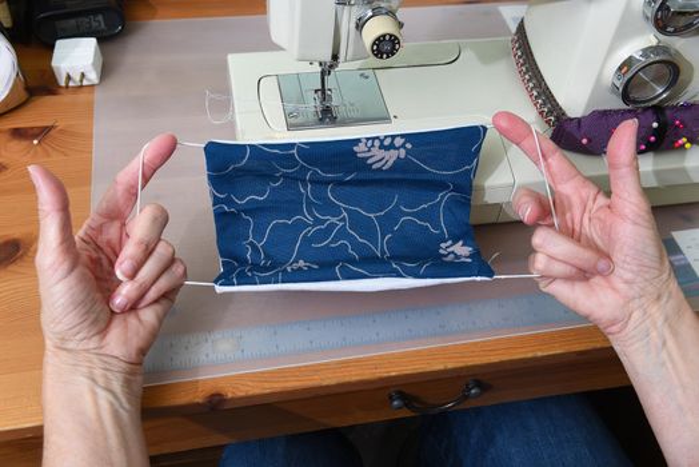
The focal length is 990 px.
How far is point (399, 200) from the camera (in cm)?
77.9
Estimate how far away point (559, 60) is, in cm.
82.1
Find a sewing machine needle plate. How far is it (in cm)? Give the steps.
Pixel: (344, 99)
Edges: (282, 99), (384, 102)
Span in the image = sqrt((384 - 282)**2 + (102 - 99)**2) = 102 px
Actual span ~ 8.6 cm
Depth = focal length * actual span / span in the image = 990 * 8.6 / 102 = 83.5 cm
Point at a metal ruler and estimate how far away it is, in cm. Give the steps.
Pixel: (358, 330)
Edges: (150, 354), (586, 322)
Span in the image = sqrt((586 - 150)**2 + (354 - 322)**2) = 437 px
Actual span ~ 33.7 cm
Depth = focal length * actual span / span in the image = 990 * 33.7 / 437 = 76.3 cm
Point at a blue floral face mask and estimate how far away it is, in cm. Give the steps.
Pixel: (346, 210)
Edges: (215, 218), (468, 204)
Span in the image = sqrt((468 - 215)**2 + (218 - 204)**2) = 253 px
Actual span ~ 19.6 cm
Depth = focal length * actual span / span in the image = 990 * 19.6 / 253 = 76.7 cm
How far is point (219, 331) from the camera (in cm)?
75.8
